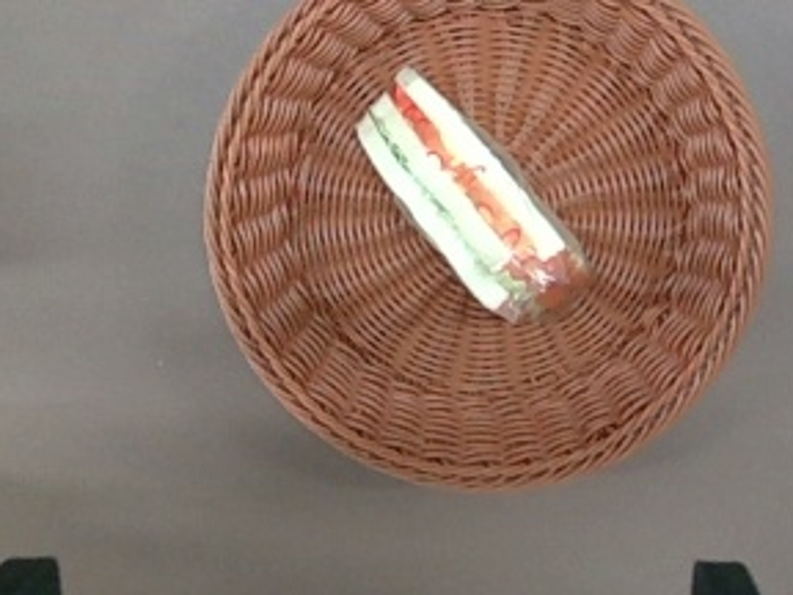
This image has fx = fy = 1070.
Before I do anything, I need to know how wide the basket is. 29.3 centimetres.
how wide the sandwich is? 5.2 centimetres.
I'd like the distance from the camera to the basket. 57.4 centimetres.
